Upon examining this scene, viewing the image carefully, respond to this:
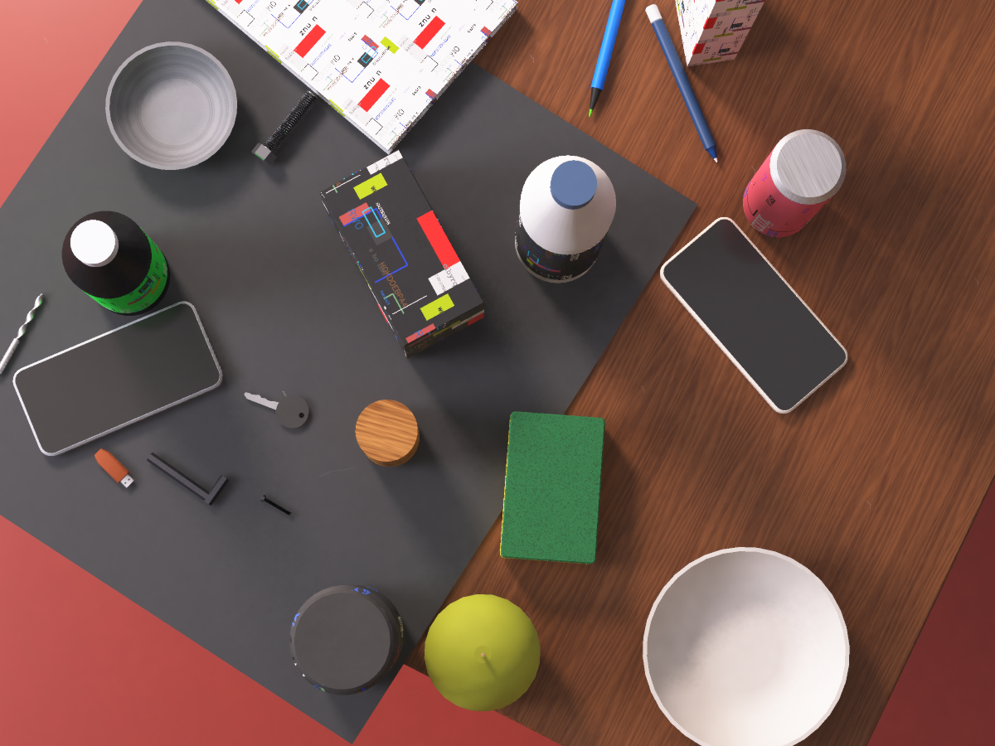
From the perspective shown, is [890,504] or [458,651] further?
[890,504]

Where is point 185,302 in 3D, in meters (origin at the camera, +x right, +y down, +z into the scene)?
(-0.233, -0.053, 1.401)

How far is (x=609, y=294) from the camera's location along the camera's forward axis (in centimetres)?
141.5

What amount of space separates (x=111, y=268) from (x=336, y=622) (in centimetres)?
28.8

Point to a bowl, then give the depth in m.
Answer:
[745,650], 1.386 m

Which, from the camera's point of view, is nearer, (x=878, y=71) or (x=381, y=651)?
(x=381, y=651)

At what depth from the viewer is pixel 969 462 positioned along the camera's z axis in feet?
4.622

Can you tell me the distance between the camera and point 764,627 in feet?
4.555

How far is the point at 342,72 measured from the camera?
141.4 cm

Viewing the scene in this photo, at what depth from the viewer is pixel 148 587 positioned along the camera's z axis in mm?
1385

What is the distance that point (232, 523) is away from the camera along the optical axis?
1.391 metres

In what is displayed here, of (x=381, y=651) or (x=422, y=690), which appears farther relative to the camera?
(x=422, y=690)

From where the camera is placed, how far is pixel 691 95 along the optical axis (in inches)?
56.17

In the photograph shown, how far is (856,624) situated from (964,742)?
2.374 ft

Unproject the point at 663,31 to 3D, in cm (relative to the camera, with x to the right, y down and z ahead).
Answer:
(12.7, -26.1, 143.2)

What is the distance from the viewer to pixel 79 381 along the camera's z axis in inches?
54.81

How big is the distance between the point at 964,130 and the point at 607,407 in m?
0.348

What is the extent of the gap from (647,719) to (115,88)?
61.4 centimetres

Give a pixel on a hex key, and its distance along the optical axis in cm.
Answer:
(187, 481), 138.7 cm
